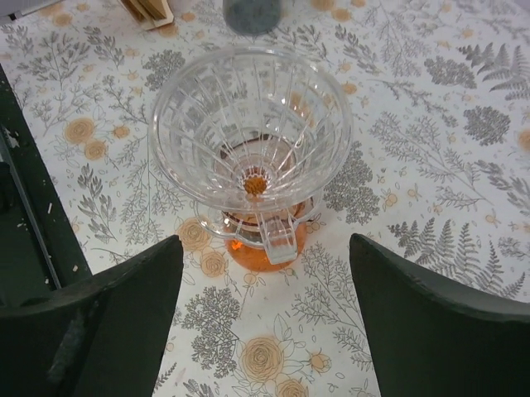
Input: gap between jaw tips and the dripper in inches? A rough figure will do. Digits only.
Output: 4
